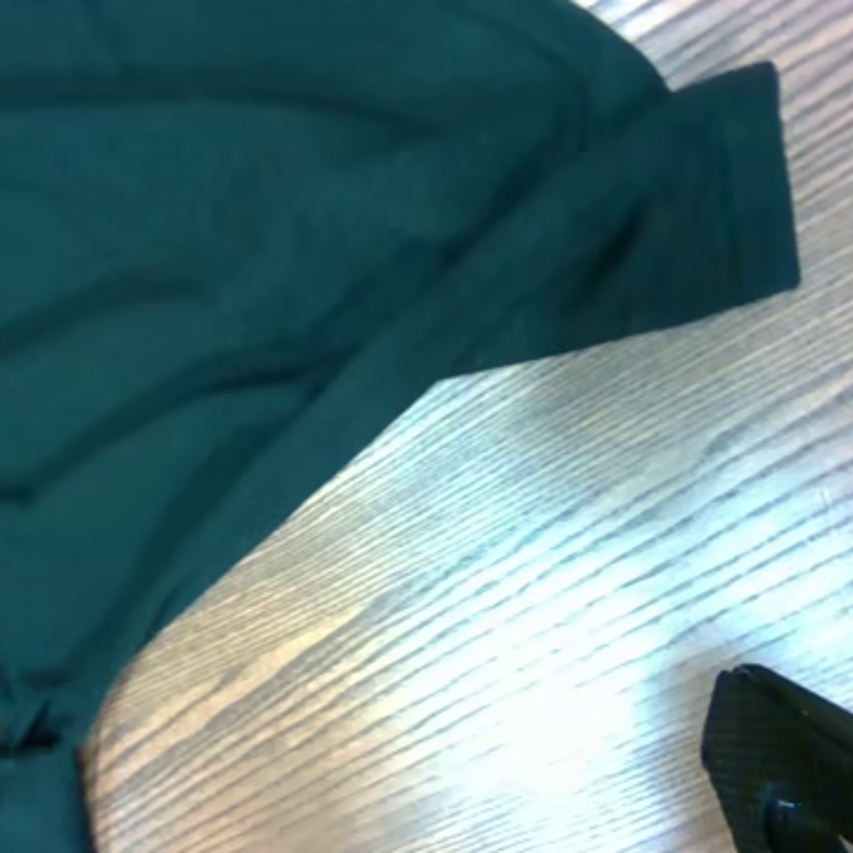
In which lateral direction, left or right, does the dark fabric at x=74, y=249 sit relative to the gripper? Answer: left
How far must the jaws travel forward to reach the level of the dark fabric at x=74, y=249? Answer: 235 mm
